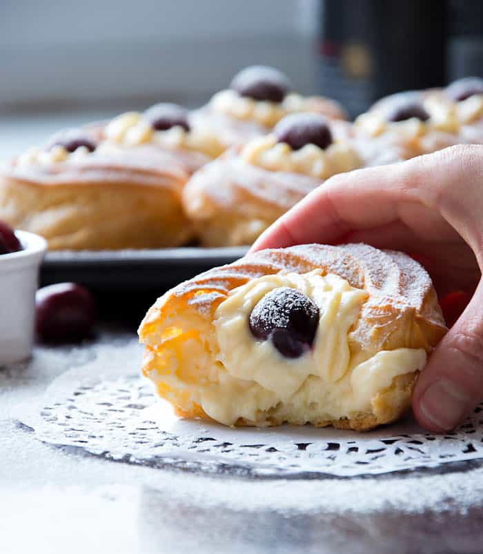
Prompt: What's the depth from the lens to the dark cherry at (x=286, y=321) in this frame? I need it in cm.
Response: ~45.1 cm

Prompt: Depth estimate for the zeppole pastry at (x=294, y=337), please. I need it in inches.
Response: ~17.8 in

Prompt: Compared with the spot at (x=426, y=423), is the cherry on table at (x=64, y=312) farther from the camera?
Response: Yes

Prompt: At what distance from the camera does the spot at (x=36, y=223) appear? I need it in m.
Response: ~0.658 m

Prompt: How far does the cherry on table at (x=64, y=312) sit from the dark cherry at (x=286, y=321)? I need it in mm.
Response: ~152 mm

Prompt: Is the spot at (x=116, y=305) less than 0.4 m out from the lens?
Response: No

